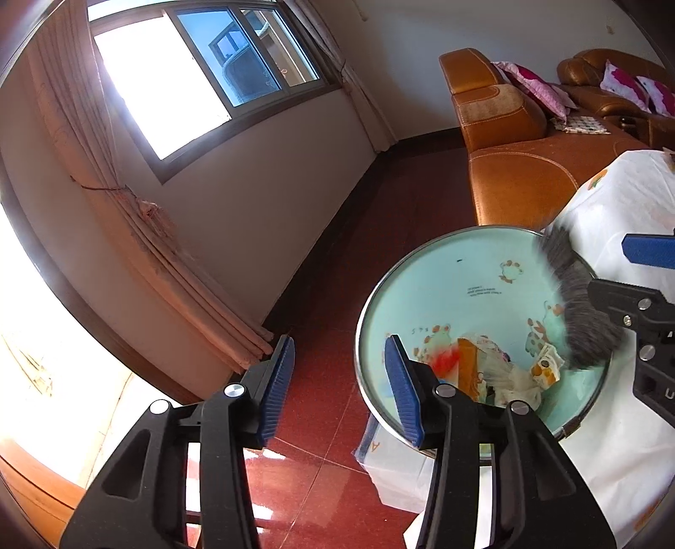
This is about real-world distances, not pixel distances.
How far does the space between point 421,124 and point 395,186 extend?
3.015 feet

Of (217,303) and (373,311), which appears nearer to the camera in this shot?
(373,311)

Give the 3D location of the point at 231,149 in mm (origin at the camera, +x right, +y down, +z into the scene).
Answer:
(-500, -605, 1052)

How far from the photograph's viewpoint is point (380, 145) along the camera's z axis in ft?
7.402

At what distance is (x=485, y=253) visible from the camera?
0.256m

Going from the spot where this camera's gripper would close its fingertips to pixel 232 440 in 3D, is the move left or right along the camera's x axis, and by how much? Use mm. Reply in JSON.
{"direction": "left", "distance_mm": 27}

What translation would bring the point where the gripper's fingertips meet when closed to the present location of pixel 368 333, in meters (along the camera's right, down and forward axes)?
(0.027, 0.014, 0.094)

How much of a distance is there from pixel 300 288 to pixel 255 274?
283mm

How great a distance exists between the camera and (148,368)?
69.4cm

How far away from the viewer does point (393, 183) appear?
196.6 cm

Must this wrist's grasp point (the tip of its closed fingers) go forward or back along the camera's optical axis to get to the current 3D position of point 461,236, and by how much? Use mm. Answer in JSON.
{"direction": "forward", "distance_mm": 126}

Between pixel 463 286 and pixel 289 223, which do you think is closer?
pixel 463 286

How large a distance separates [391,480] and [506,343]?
26.3 centimetres

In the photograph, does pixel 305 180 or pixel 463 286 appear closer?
pixel 463 286

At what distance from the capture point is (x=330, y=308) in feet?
3.987

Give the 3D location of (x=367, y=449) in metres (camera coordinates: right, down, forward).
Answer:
(0.045, 0.263, 0.333)

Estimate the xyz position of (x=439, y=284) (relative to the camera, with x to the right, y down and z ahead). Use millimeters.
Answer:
(117, 7, 285)

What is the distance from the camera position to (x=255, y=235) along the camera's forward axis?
3.853 feet

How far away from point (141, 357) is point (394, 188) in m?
1.901

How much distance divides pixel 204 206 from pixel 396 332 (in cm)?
97.9

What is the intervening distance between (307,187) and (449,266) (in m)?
1.366

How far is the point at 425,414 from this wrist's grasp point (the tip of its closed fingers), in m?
0.066

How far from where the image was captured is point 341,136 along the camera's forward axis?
1836 millimetres

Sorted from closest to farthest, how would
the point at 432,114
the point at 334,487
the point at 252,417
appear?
the point at 252,417, the point at 334,487, the point at 432,114

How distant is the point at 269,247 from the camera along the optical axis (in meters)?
1.244

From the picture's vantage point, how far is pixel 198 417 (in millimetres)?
64

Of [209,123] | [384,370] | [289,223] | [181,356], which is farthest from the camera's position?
[289,223]
